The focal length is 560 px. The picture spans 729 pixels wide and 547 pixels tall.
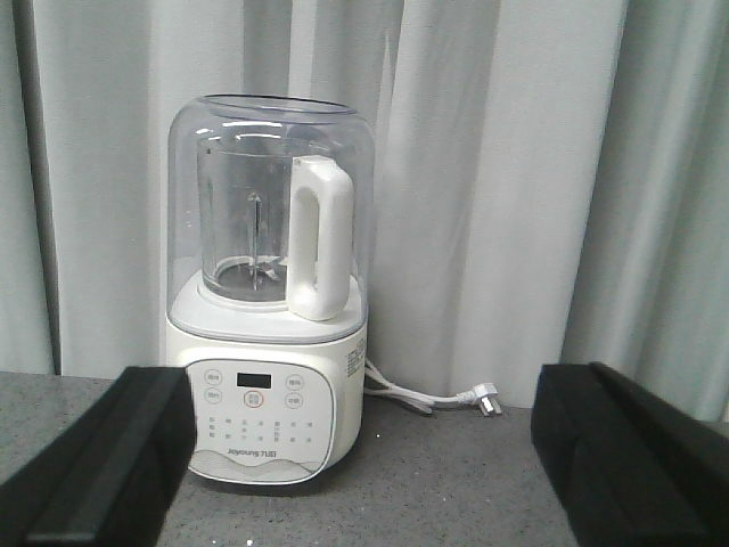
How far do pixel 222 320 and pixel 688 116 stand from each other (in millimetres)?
546

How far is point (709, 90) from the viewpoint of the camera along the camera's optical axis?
634 mm

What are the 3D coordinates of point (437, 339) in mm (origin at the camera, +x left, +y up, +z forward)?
(-93, -105, 707)

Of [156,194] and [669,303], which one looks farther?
[669,303]

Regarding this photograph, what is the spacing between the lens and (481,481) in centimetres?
59.1

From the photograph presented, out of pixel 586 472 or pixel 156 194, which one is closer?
pixel 586 472

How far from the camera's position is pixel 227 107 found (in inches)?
19.84

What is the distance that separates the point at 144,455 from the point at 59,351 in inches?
28.90

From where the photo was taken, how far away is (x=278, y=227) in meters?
0.540

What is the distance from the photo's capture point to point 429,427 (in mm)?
668

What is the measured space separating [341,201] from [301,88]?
19.6 centimetres

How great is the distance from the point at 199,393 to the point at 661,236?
0.546 m

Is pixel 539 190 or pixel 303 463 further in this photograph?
pixel 539 190

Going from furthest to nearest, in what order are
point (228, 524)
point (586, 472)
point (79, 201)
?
point (79, 201)
point (228, 524)
point (586, 472)

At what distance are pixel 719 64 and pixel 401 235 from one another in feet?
1.305

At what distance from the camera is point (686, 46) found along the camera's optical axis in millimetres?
612

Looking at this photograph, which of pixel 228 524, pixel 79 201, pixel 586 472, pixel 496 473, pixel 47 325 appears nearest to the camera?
pixel 586 472

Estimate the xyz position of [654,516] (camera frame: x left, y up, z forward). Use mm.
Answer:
(-35, -32, 69)

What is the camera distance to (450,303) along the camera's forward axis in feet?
2.292

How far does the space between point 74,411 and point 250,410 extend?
0.886 feet

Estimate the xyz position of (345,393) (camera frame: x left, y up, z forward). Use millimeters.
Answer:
(17, -132, 538)

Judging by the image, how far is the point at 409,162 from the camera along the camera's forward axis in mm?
635

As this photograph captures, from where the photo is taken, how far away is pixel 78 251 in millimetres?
664
